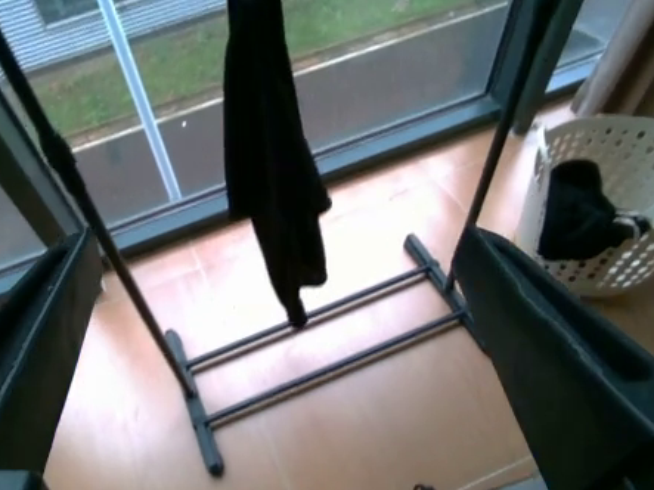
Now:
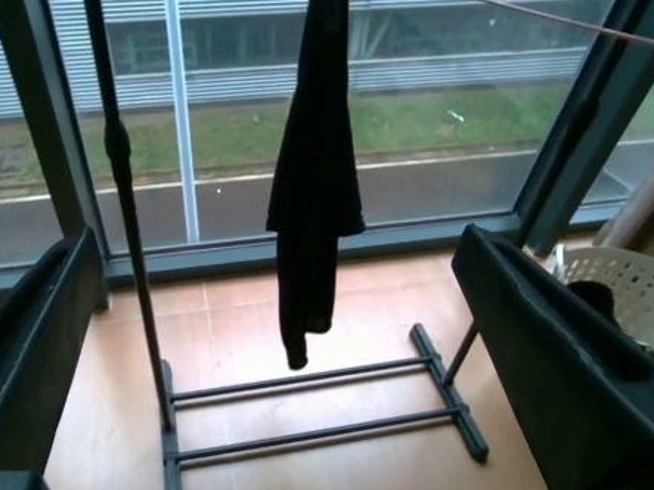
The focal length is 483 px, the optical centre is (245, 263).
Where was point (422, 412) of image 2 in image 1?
[430, 322]
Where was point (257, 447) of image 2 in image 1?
[279, 392]
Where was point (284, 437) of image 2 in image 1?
[302, 377]
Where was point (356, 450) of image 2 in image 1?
[374, 373]
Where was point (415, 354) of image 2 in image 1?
[413, 266]
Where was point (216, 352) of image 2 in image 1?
[218, 308]
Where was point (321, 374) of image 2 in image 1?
[326, 307]
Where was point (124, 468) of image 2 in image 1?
[158, 441]
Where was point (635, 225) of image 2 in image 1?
[611, 82]
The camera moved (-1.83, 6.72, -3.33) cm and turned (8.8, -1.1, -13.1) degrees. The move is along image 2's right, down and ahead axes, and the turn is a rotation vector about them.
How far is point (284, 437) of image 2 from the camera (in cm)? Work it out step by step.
Same point in image 1: (302, 377)
Lens distortion: small
Without the rotation = (302, 377) rotated by (-8.8, 1.1, 13.1) degrees = (277, 470)
Shift in y = 470 − 437 = 33 px
Pixels from centre = 470 − 263 = 207 px
Depth = (focal length × move down − pixels from centre × move ahead) ÷ shift = (483 × 6.72 − 207 × (-3.33)) ÷ 33 = (3245.76 − (-689.31)) ÷ 33 = 3935.07 ÷ 33 = 119.2 cm
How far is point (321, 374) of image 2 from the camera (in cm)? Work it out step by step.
Same point in image 1: (326, 307)
Lens distortion: small
Without the rotation = (326, 307) rotated by (-8.8, 1.1, 13.1) degrees = (317, 402)
Shift in y = 402 − 374 = 28 px
Pixels from centre = 402 − 263 = 139 px
Depth = (focal length × move down − pixels from centre × move ahead) ÷ shift = (483 × 6.72 − 139 × (-3.33)) ÷ 28 = (3245.76 − (-462.87)) ÷ 28 = 3708.63 ÷ 28 = 132.5 cm
